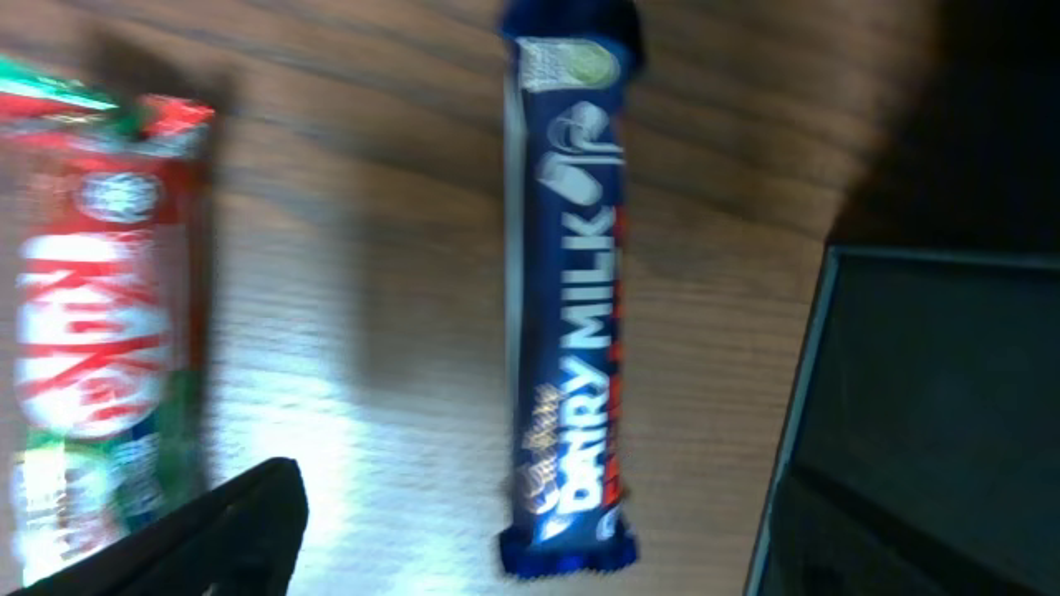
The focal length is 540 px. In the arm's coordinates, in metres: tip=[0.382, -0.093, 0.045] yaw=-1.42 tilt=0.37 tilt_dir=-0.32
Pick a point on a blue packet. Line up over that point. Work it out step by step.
Blue packet: pixel (572, 38)
Spot straight below the gripper: (496, 396)
Error right in the picture ≈ 0.013 m
Error up in the picture ≈ 0.085 m
Picture right, in the arm's axes = (cos(yaw), sin(yaw)) = (cos(-1.42), sin(-1.42)) = (0.150, -0.989)
Picture up, in the arm's axes = (-sin(yaw), cos(yaw)) = (0.989, 0.150)
Move = error right × picture right + error up × picture up = 0.013 × (0.150, -0.989) + 0.085 × (0.989, 0.150) = (0.086, 0.000) m
Target = tip + move = (0.382, -0.093) + (0.086, 0.000) = (0.468, -0.093) m
Distance to move = √(0.086² + 0.000²) = 0.086 m
Lined up already (within 0.02 m)? 0.086 ≥ 0.02, so no
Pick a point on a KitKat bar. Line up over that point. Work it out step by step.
KitKat bar: pixel (101, 166)
Spot straight below the gripper: (496, 396)
Error right in the picture ≈ -0.078 m
Error up in the picture ≈ 0.057 m
Picture right, in the arm's axes = (cos(yaw), sin(yaw)) = (cos(-1.42), sin(-1.42)) = (0.150, -0.989)
Picture up, in the arm's axes = (-sin(yaw), cos(yaw)) = (0.989, 0.150)
Move = error right × picture right + error up × picture up = -0.078 × (0.150, -0.989) + 0.057 × (0.989, 0.150) = (0.045, 0.086) m
Target = tip + move = (0.382, -0.093) + (0.045, 0.086) = (0.427, -0.007) m
Distance to move = √(0.045² + 0.086²) = 0.097 m
Lined up already (within 0.02 m)? 0.097 ≥ 0.02, so no
